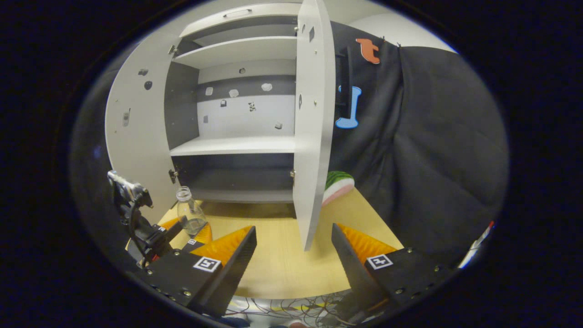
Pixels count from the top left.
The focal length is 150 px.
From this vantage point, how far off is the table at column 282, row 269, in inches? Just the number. 13.5
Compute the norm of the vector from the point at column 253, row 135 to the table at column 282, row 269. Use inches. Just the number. 24.4
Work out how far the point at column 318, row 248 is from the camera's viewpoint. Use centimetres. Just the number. 41.6
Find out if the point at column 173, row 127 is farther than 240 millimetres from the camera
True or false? true
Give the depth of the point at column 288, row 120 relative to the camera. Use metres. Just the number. 0.674
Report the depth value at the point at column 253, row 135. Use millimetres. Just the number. 647
